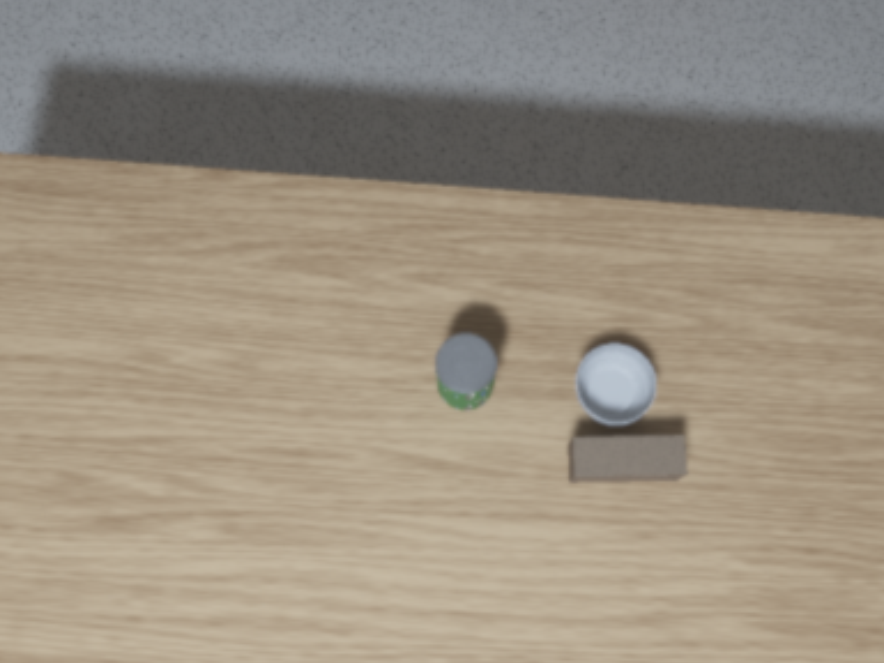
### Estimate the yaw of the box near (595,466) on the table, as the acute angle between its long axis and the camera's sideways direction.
0 degrees

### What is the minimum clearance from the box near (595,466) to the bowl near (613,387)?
2 cm

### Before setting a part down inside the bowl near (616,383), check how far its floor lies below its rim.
5 cm

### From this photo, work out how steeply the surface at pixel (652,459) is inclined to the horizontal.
0 degrees

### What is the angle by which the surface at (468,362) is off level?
0 degrees

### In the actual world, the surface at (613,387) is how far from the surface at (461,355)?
22 cm

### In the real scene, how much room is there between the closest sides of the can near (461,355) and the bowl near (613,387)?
10 cm

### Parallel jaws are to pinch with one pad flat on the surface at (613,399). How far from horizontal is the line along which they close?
89 degrees

